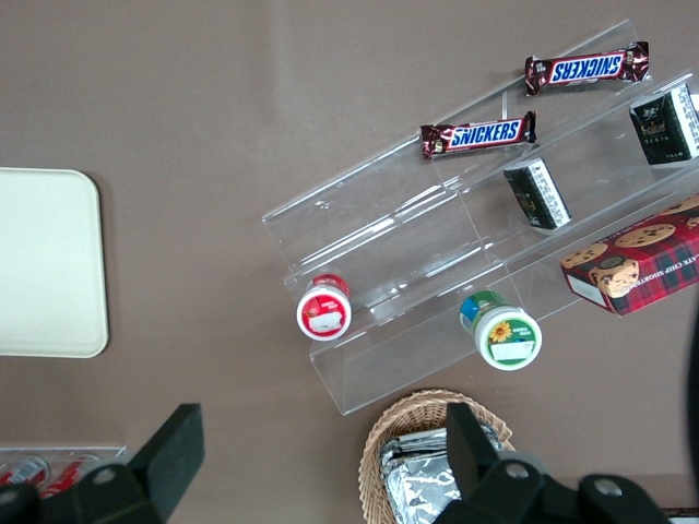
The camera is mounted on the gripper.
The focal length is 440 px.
Q1. Assess if the point at (208, 49) is at a larger distance from the camera than the point at (153, 411).
A1. Nope.

Q2. Find how much deeper the point at (221, 455) is than the point at (359, 400) in this image. No need to be exact. Write numbers in words.
A2. One hundred thirty-two millimetres.

Q3. Tell me the distance from the camera to the point at (403, 390). No need to be exact. Write numbers in words.
A3. Six hundred twenty-one millimetres.

Q4. Camera-to-point at (411, 83) range? No need to be exact. Write numbers in words.
A4. Five hundred fifty-two millimetres.

Q5. is the point at (357, 356) closer than 300 millimetres to the camera
A5. Nope.

